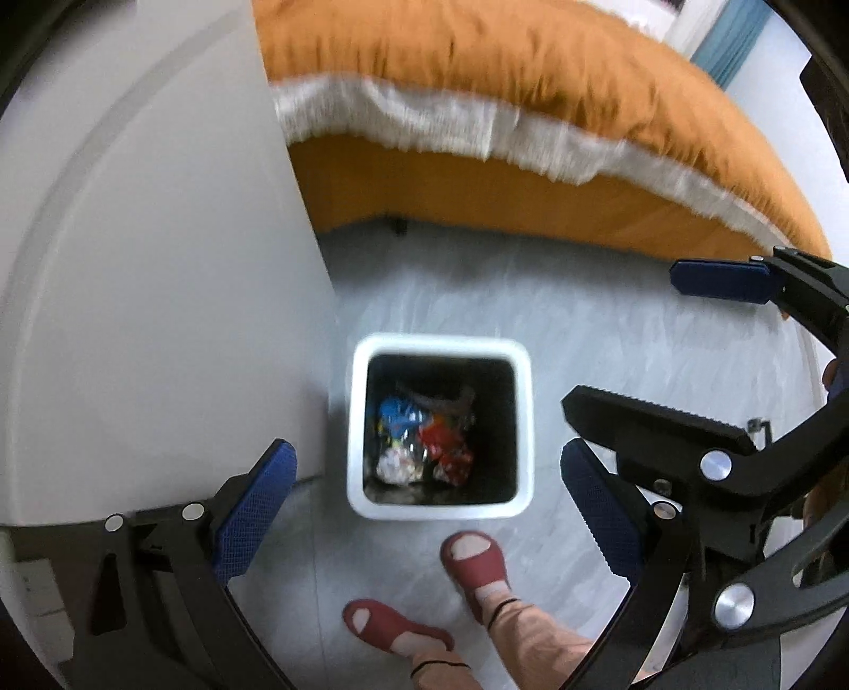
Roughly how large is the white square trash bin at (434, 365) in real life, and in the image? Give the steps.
Physical span ≈ 21.1 cm
Edges: (440, 335), (440, 519)
Span in pixels = 519 - 335 = 184 px
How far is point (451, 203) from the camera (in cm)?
56.5
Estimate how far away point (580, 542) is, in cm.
59.0
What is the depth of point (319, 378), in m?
0.502
